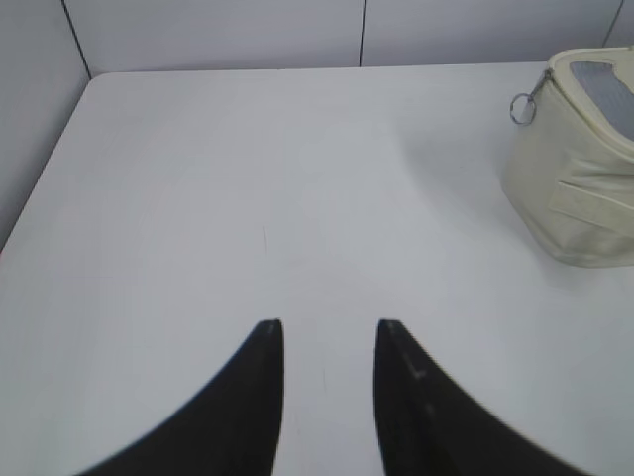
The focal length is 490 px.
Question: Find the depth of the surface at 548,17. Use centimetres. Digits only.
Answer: 68.5

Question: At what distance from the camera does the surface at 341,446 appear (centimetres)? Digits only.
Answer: 33.0

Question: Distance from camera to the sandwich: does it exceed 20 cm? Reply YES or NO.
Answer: not in the image

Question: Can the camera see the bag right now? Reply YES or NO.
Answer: YES

